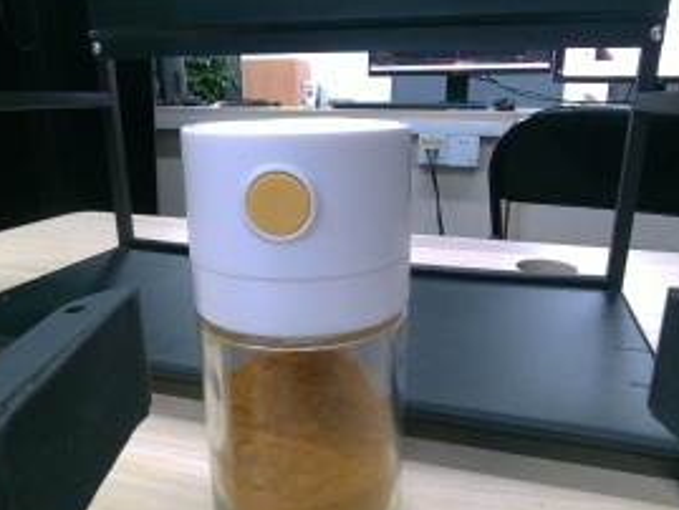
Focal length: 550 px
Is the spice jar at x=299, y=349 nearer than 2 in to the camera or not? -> no
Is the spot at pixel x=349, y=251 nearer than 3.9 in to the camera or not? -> no
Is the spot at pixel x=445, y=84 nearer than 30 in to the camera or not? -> no
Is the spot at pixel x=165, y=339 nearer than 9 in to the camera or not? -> no
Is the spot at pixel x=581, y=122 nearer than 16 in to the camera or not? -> no
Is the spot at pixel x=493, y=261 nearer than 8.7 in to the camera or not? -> no
